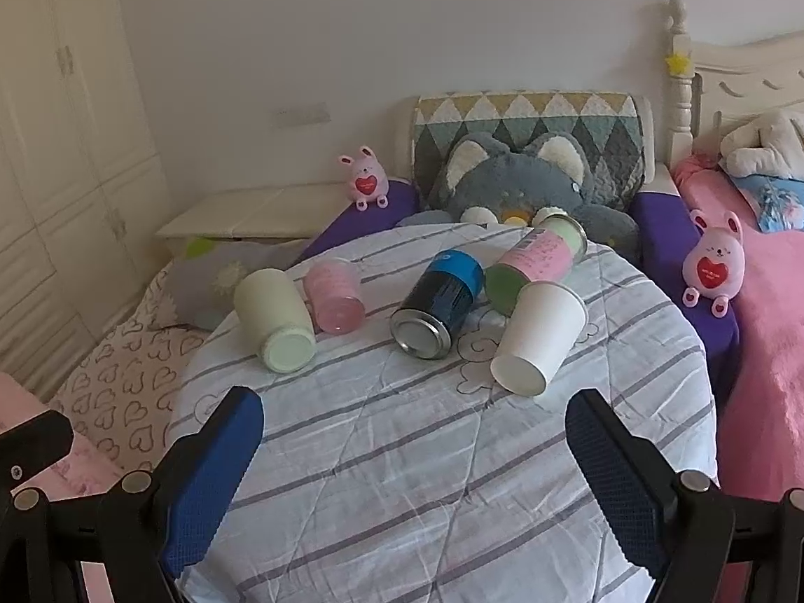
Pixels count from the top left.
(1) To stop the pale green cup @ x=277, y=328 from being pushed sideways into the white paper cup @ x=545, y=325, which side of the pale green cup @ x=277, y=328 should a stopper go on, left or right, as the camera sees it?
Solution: right
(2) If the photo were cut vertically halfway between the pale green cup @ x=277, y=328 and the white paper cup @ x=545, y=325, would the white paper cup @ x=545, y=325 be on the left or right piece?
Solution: right
